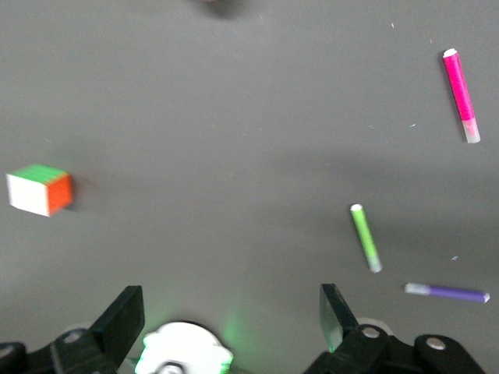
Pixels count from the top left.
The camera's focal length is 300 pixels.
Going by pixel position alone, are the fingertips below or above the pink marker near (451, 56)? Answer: Below
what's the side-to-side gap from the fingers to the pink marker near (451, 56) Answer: Right by 0.27 m
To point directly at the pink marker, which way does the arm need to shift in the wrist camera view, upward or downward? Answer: Up
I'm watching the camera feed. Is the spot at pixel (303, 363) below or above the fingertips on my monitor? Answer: Below
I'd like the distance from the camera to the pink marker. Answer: 0.38 m
